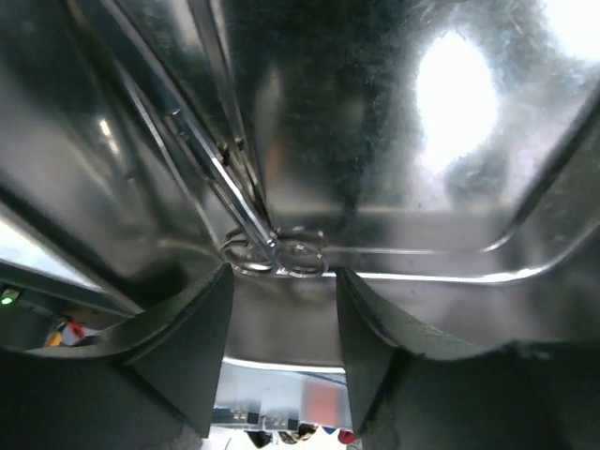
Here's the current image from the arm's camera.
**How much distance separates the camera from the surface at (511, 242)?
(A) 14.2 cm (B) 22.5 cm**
A

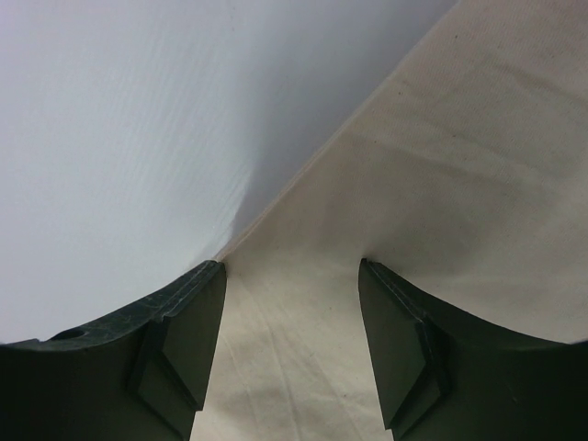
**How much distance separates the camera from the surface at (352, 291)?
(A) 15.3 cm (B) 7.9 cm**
A

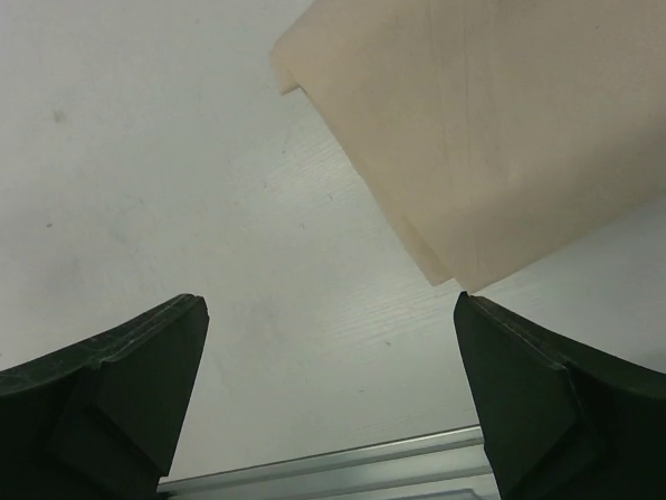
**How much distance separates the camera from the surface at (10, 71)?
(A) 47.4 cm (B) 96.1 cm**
A

